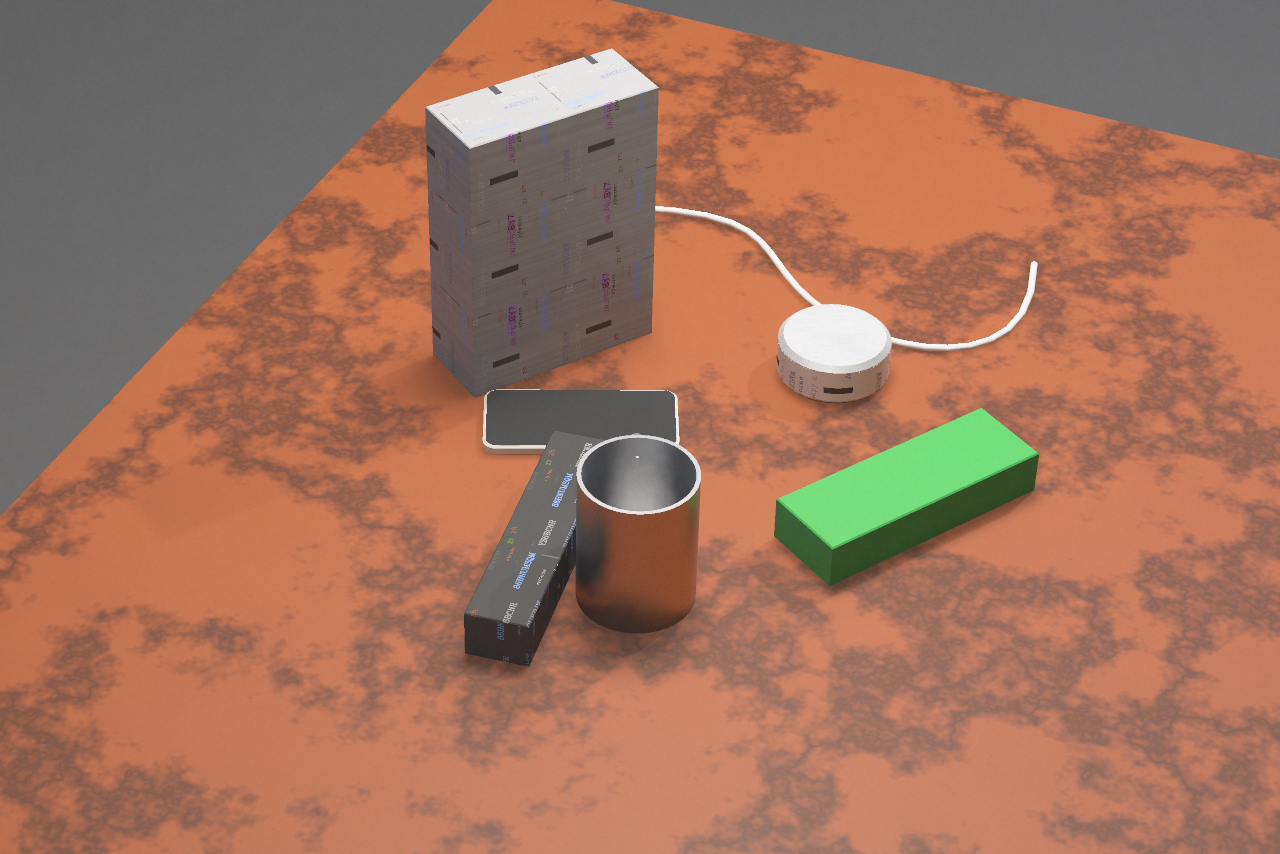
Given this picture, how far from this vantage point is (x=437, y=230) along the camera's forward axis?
80.03 inches

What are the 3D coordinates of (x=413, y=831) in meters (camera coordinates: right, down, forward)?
(-0.140, 0.251, 1.736)

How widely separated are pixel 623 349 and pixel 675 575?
1.026 feet

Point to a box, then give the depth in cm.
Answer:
[529,560], 188.0 cm

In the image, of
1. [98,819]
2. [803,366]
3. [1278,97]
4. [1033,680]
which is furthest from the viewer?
[1278,97]

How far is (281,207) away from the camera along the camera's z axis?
11.450 ft

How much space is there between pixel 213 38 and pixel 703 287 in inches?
70.06

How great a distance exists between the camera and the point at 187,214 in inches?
136.76

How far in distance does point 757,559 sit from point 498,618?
20.7cm

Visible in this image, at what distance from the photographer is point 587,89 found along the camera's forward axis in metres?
2.00

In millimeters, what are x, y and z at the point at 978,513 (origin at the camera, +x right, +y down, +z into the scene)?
(239, 61, 1979)

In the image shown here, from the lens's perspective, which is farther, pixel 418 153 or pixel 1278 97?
pixel 1278 97

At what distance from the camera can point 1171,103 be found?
372.4 centimetres

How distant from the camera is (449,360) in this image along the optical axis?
6.868 feet

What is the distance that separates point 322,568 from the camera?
75.80 inches

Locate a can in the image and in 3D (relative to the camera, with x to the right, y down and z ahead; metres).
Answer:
(833, 353), at (0.143, -0.054, 2.071)

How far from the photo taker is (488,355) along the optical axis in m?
2.06

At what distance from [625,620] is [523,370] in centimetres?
28.5

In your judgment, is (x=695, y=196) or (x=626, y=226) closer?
(x=626, y=226)
